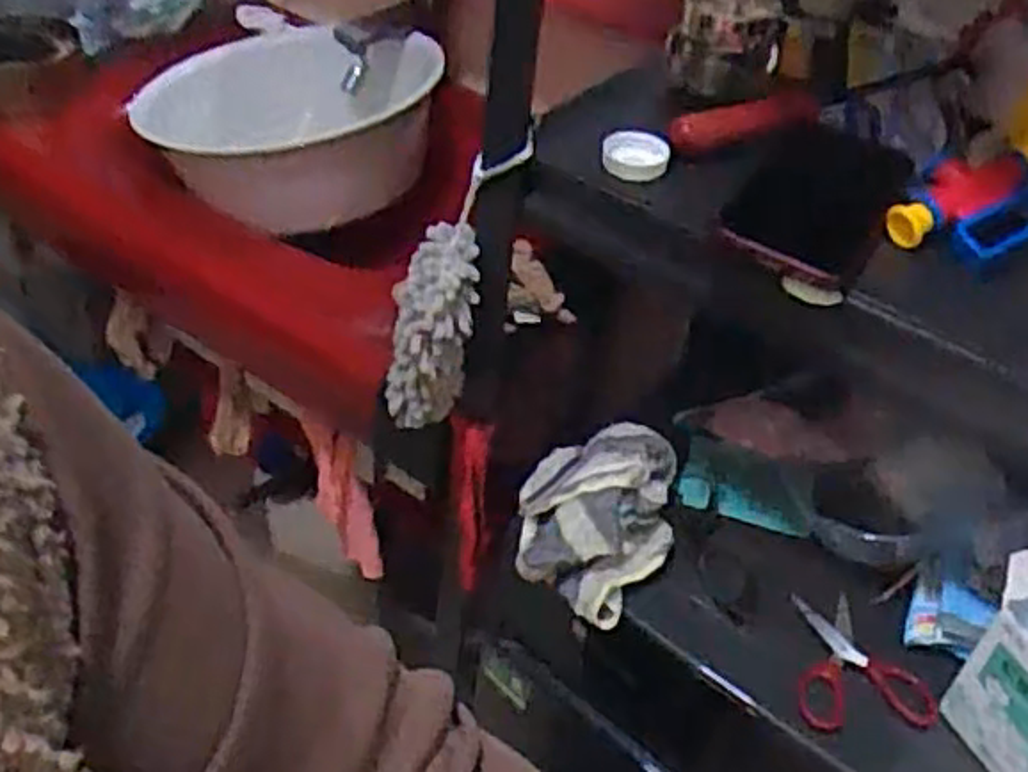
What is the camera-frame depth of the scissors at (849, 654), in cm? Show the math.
Opposite edges: (793, 604), (936, 701)
True span parallel to the image plane ~ 11.1 cm
Apparent span = sqrt((936 - 793)**2 + (701 - 604)**2) = 173 px
Focal length ~ 1020 px
Depth = focal length * true span / apparent span = 1020 * 11.1 / 173 = 65.4 cm
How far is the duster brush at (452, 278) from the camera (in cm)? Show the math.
Opposite edges: (481, 154), (399, 428)
True span parallel to the image plane ~ 19.0 cm
Apparent span = sqrt((481 - 399)**2 + (428 - 154)**2) = 286 px
Depth = focal length * true span / apparent span = 1020 * 19.0 / 286 = 67.8 cm
